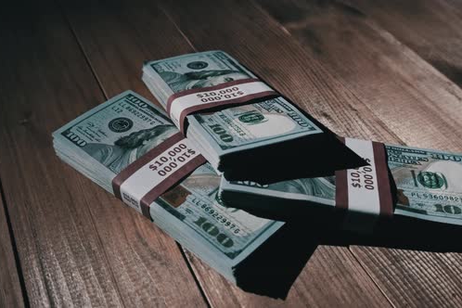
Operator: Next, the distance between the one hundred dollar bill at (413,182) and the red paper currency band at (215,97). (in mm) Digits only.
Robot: 125
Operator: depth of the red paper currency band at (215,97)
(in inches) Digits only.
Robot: 17
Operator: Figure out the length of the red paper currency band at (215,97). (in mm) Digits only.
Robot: 63
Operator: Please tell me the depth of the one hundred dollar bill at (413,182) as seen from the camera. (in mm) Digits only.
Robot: 404
